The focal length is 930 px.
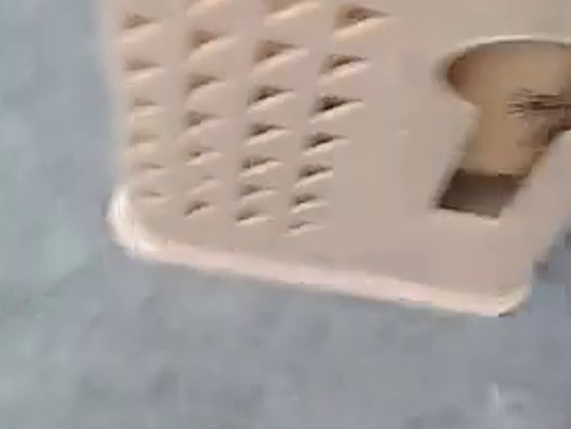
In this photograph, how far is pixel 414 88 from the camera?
0.712 ft

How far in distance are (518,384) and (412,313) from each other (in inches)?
1.68

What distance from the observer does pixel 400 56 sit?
20.8 cm

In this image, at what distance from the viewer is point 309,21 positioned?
202mm

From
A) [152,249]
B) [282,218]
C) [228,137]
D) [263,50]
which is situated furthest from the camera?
[152,249]

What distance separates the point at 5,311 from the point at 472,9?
0.606 ft

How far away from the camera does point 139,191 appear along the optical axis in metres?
0.286

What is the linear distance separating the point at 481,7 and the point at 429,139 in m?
0.050

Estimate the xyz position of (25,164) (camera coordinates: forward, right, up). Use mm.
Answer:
(331, -90, 17)

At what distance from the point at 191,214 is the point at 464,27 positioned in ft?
0.399

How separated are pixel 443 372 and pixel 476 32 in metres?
0.143

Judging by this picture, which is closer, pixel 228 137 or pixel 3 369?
pixel 228 137

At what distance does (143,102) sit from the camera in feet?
0.786

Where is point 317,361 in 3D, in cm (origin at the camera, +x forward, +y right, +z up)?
(30.5, 1.1, -4.8)

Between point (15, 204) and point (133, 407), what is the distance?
0.274 feet

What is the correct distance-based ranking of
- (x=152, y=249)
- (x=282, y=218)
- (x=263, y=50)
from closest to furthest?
(x=263, y=50) → (x=282, y=218) → (x=152, y=249)

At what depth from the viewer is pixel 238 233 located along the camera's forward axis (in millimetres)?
294

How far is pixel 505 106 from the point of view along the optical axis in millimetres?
225

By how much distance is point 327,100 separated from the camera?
8.96 inches

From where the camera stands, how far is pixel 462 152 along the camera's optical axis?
0.791 feet

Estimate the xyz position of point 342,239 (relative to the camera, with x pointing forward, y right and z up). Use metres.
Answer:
(0.287, 0.018, -0.008)

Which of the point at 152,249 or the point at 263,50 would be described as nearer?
the point at 263,50
